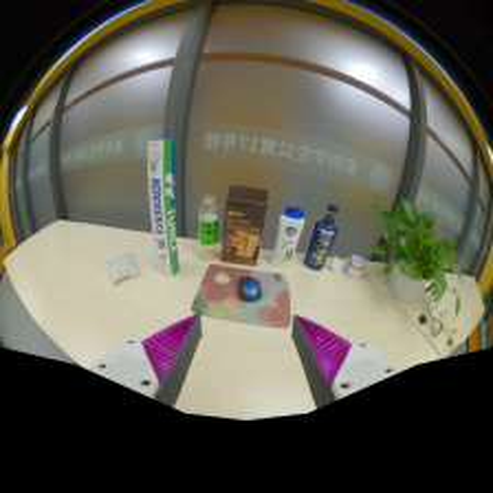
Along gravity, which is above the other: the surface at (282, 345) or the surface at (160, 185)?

The surface at (160, 185).

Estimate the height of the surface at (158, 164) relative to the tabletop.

12.9 inches.

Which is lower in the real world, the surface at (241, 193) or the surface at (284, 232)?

The surface at (284, 232).

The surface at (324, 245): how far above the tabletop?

4.2 inches.

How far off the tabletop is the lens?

15.6 inches.

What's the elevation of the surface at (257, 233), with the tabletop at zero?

4.9 inches.

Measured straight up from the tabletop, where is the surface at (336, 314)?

0.0 inches.

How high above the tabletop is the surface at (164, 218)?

7.5 inches.

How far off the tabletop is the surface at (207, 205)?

7.6 inches.

